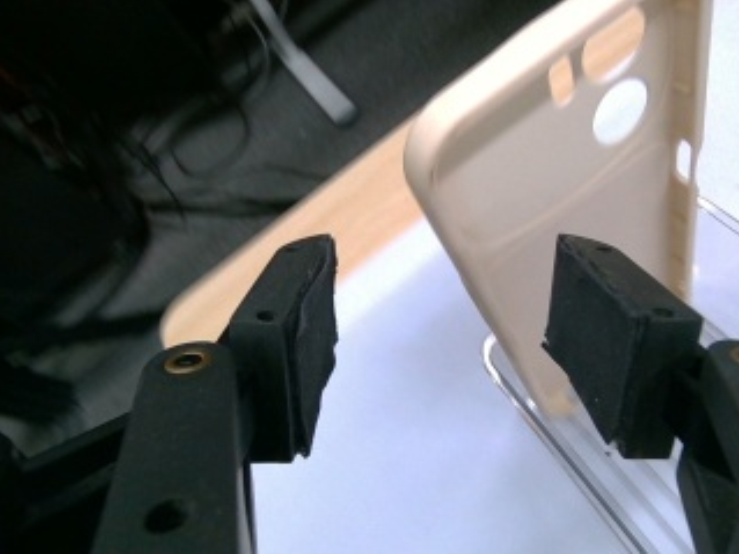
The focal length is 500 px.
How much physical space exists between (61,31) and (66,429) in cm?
98.0

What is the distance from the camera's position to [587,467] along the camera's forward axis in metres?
0.209

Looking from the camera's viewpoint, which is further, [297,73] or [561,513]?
[297,73]

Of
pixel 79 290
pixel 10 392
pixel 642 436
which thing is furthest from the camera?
pixel 79 290

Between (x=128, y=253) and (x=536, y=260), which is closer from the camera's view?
(x=536, y=260)

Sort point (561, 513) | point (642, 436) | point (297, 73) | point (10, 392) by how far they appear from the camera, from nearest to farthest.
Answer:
1. point (642, 436)
2. point (561, 513)
3. point (10, 392)
4. point (297, 73)

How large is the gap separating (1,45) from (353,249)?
1484 mm

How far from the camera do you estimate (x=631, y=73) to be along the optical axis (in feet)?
0.416

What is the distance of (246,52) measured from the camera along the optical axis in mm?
1634

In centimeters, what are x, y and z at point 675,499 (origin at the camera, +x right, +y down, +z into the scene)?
(12.3, 8.9, 19.1)

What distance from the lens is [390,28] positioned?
1.439 metres

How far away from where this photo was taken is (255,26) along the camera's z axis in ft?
5.138

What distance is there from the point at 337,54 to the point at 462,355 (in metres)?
1.412

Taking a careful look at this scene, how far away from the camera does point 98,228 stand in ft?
4.331

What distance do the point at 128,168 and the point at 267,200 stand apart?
582mm

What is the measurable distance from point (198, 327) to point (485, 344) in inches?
8.28

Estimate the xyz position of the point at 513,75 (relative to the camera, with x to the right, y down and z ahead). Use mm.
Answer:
(32, -44, 108)

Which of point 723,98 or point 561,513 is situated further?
point 723,98

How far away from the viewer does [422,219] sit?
12.06 inches

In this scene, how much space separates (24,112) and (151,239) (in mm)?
482

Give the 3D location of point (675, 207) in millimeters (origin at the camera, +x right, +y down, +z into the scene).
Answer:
(106, -24, 165)

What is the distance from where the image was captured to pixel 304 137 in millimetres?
1369

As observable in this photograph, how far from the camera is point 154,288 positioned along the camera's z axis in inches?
52.49
